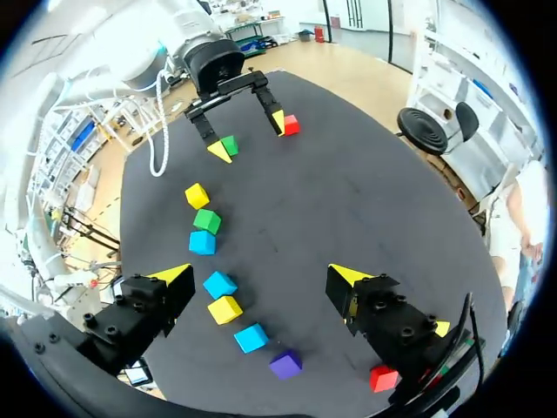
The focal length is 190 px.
Point (144, 78) is how far from the camera? Answer in m. Round it.
=> Estimated at 0.23 meters.
the camera and point (298, 303) more than 0.5 meters apart? Yes or no?
=> no
Is it point (299, 290) or point (356, 57) that's closer to the camera?
=> I'd say point (299, 290).
Guess how far point (154, 210) is from the lens. Answer in m. Round it.
=> Maybe 0.36 meters.
Can you tell me which is farther away, point (265, 78) or point (311, 71)?
=> Point (311, 71) is the farther one.
Next, the distance between point (299, 290) and point (311, 71). Answer in m. Round it.
=> roughly 2.72 meters
Work out how far point (298, 303) is from point (154, 210). Answer in m. Round it.
=> Somewhere around 0.35 meters.
